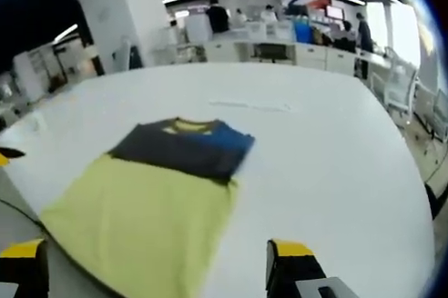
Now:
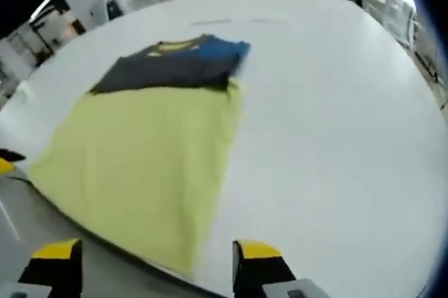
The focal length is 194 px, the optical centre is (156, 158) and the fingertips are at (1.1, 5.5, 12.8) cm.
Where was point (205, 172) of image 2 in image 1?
[199, 255]
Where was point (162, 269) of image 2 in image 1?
out of view
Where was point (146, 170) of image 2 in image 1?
[153, 243]
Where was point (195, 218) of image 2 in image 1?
[188, 289]
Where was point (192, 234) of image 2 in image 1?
out of view
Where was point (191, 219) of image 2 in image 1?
[185, 289]
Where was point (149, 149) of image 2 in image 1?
[158, 226]
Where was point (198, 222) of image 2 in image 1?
[190, 292]
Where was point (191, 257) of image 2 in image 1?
out of view
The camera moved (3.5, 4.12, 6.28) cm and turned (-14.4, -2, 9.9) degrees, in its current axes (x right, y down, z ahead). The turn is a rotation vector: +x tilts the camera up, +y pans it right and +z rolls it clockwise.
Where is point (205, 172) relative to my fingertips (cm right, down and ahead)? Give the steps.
Same point in image 1: (199, 255)
Lens distortion: too large to triangulate
Estimated depth ≈ 18.9 cm
Right of the camera = (x − centre x) × depth ÷ focal length = (205 − 156) × 18.9 ÷ 194 = 4.8 cm
Down from the camera = (y − centre y) × depth ÷ focal length = (172 − 158) × 18.9 ÷ 194 = 1.4 cm
Offset = (right, down, depth) − fingertips = (4.8, 1.4, 18.9) − (1.1, 5.5, 12.8) = (3.7, -4.1, 6.1) cm
Between the fingers? no
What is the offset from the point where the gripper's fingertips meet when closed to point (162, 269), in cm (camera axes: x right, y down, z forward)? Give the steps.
Same point in image 1: out of view, so can't triangulate
Estimated depth ≈ 15.4 cm
Right of the camera ≈ 0.6 cm
Down from the camera ≈ 10.0 cm
Offset = (right, down, depth) − fingertips = (0.6, 10.0, 15.4) − (1.1, 5.5, 12.8) = (-0.5, 4.5, 2.6) cm
Between the fingers? no
